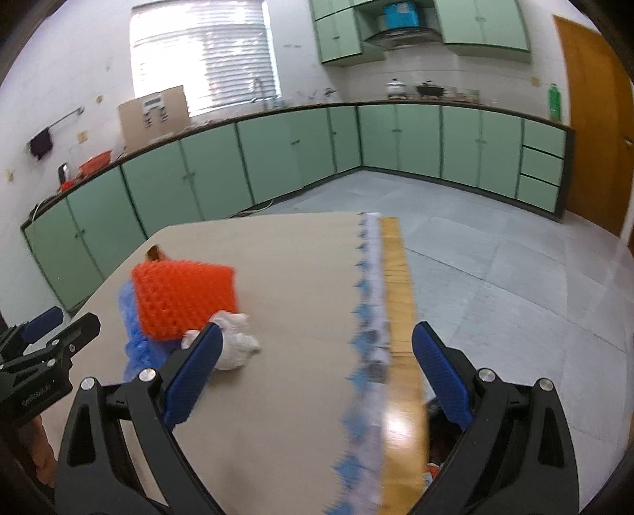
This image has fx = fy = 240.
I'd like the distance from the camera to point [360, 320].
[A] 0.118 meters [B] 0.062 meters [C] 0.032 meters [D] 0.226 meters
[D] 0.226 meters
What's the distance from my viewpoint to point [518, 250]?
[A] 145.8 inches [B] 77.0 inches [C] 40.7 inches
[C] 40.7 inches
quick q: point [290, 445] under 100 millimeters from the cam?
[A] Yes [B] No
[B] No
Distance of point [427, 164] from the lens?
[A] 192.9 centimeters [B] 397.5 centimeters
[A] 192.9 centimeters
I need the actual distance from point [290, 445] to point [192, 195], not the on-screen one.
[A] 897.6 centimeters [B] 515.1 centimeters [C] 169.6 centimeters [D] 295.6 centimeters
[C] 169.6 centimeters
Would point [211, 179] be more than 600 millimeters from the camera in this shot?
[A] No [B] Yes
[B] Yes
